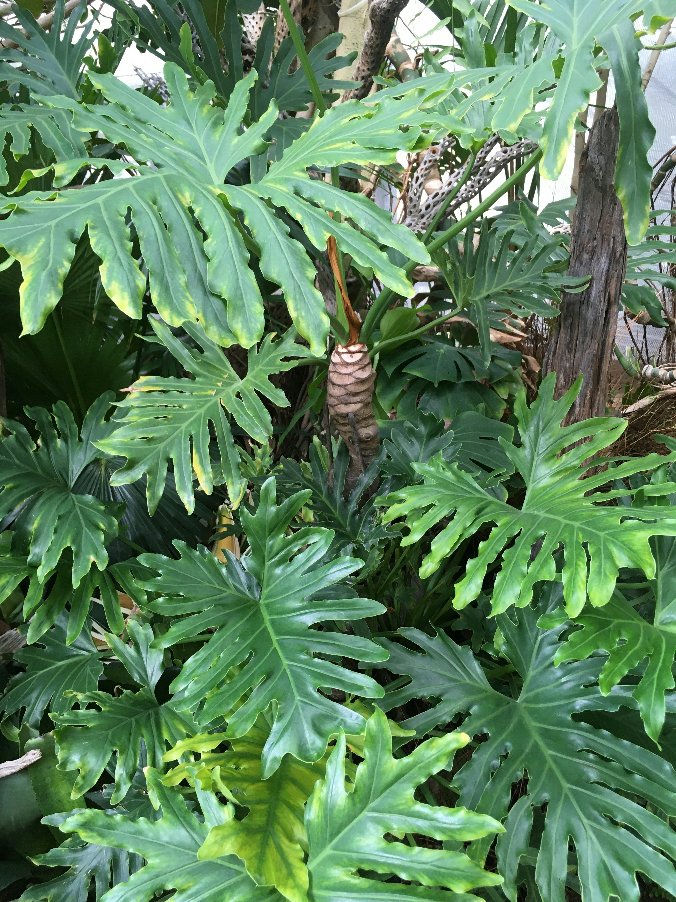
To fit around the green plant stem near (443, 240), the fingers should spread 0.02 m.
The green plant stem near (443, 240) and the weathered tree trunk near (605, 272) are 0.35 m apart.
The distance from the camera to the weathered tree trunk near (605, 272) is 1.62 m.
